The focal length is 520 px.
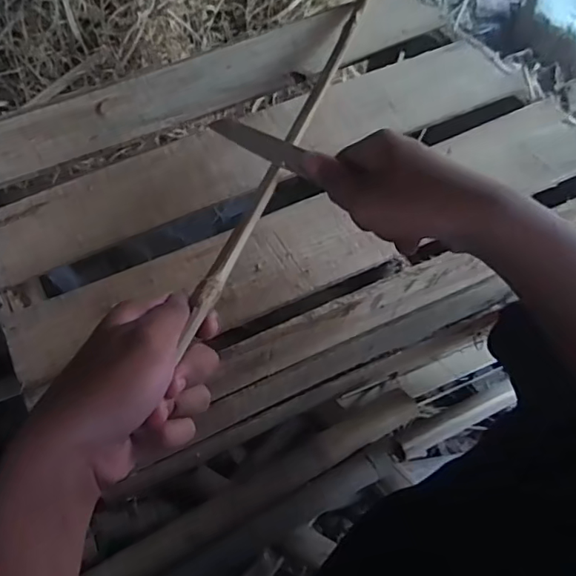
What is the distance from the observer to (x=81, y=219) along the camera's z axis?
48.2 centimetres

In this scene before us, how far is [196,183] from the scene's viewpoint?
505mm

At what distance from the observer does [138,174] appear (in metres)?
0.51

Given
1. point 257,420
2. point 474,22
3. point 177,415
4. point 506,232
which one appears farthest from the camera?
point 474,22

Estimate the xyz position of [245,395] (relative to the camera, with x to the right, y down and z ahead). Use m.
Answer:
(-0.048, 0.118, 0.561)

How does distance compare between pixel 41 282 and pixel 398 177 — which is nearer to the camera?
pixel 398 177

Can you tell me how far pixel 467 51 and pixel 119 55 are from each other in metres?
0.61

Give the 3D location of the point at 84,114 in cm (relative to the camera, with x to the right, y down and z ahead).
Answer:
(-22.2, -18.9, 55.3)

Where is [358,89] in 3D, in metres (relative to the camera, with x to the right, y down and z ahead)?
(0.071, -0.213, 0.600)

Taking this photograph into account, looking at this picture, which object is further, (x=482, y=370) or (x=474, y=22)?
(x=474, y=22)

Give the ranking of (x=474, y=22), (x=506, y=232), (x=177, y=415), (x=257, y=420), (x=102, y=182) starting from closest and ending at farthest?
(x=177, y=415)
(x=506, y=232)
(x=102, y=182)
(x=257, y=420)
(x=474, y=22)

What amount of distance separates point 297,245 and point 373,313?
10.7 cm

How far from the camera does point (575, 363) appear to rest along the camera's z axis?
1.233 ft

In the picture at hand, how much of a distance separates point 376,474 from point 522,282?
0.40 meters

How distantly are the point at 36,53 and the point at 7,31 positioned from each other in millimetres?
65

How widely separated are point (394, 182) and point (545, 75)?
108.9 centimetres

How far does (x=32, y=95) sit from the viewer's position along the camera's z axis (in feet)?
3.16

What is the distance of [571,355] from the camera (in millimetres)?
375

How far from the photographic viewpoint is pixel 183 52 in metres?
1.01

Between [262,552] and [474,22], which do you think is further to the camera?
[474,22]

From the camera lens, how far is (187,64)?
0.60 meters

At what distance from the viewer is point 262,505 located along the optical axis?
0.66m

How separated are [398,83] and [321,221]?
0.21 metres
